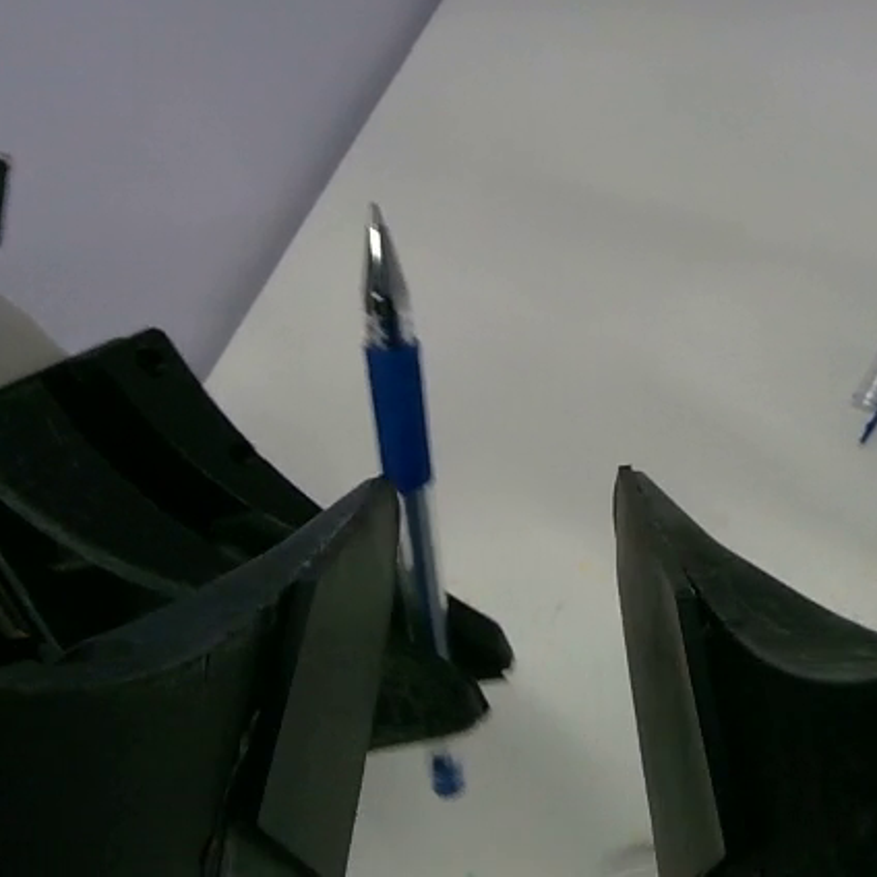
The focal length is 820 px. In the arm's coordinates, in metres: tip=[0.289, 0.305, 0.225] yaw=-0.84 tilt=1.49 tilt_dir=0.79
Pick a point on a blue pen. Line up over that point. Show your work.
Blue pen: pixel (389, 329)
Going straight down, the gripper lands at: (862, 698)
Gap right in the picture: about -0.006 m
Gap up in the picture: about 0.024 m
Picture right, in the arm's axes = (cos(yaw), sin(yaw)) = (cos(-0.84), sin(-0.84)) = (0.667, -0.745)
Picture up, in the arm's axes = (-sin(yaw), cos(yaw)) = (0.745, 0.667)
Move = gap right * picture right + gap up * picture up = -0.006 * (0.667, -0.745) + 0.024 * (0.745, 0.667) = (0.014, 0.020) m
Goal = tip + move = (0.289, 0.305) + (0.014, 0.020) = (0.303, 0.325) m
Distance to move = sqrt(0.014^2 + 0.020^2) = 0.024 m
Lined up to begin with (within 0.02 m)? 0.024 >= 0.02, so no
